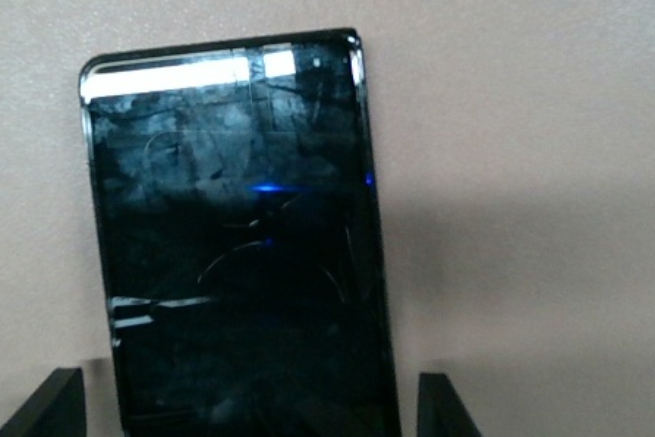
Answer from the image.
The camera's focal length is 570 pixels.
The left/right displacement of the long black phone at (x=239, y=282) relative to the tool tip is 0.3 cm left.
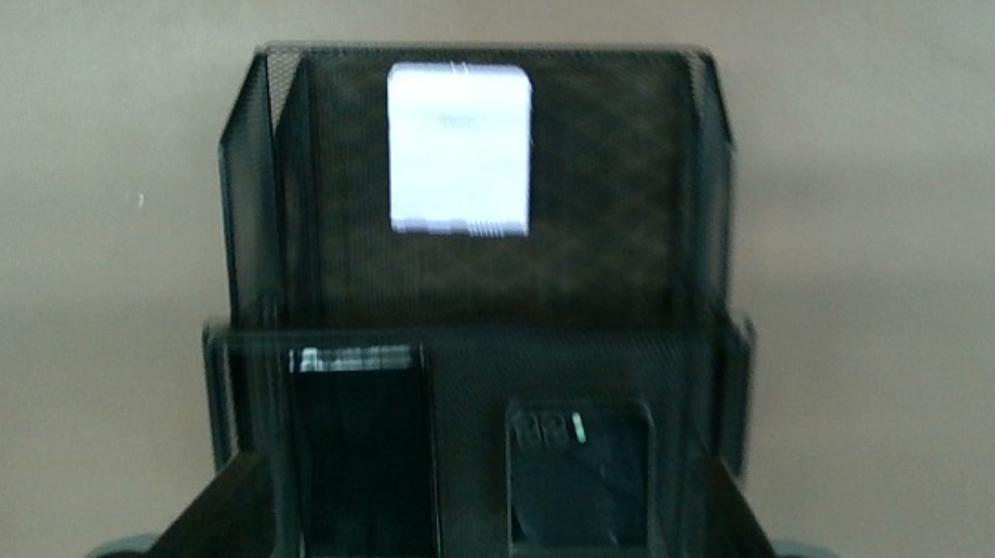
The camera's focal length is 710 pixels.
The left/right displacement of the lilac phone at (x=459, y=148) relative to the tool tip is 2.7 cm left.
